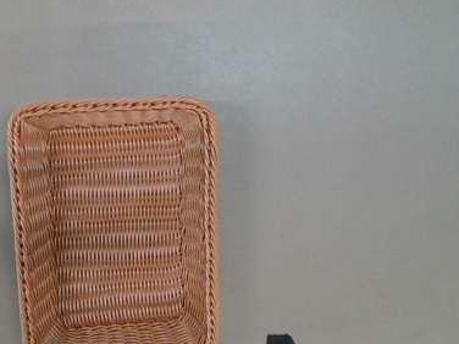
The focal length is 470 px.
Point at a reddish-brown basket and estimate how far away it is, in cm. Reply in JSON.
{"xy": [114, 176], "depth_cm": 61.6}
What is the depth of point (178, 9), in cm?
58.8
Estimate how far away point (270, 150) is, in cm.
61.6
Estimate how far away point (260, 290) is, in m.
0.643
